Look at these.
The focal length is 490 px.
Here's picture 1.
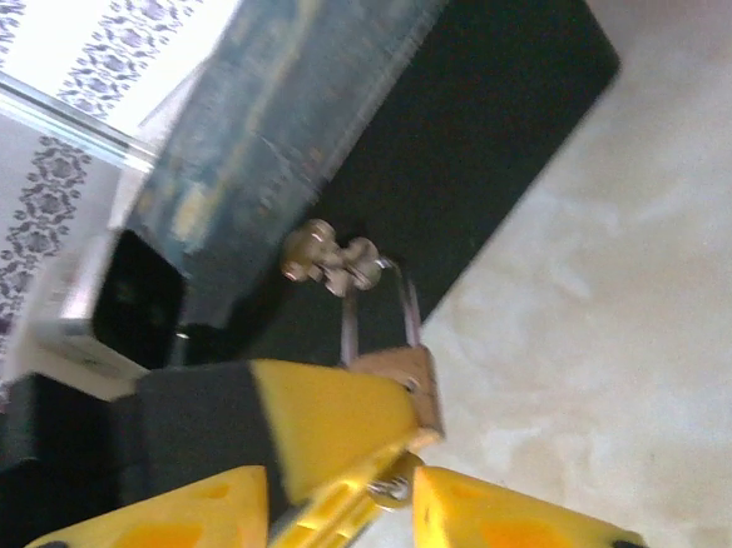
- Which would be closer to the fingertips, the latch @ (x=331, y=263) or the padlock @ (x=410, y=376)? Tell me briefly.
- Closer one's the padlock.
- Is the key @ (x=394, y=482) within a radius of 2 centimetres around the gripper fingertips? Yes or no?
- No.
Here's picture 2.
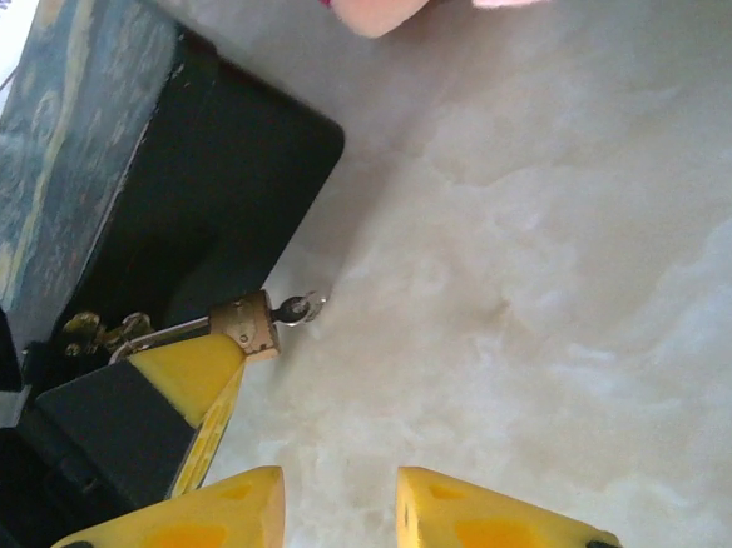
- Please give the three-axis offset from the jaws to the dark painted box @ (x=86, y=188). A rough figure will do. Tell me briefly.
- 10 centimetres to the left, 3 centimetres up and 12 centimetres forward in the hand's frame.
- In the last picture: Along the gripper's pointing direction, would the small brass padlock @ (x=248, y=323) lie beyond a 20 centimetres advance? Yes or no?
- No.
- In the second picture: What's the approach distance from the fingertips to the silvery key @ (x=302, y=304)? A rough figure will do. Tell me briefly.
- 12 centimetres ahead.
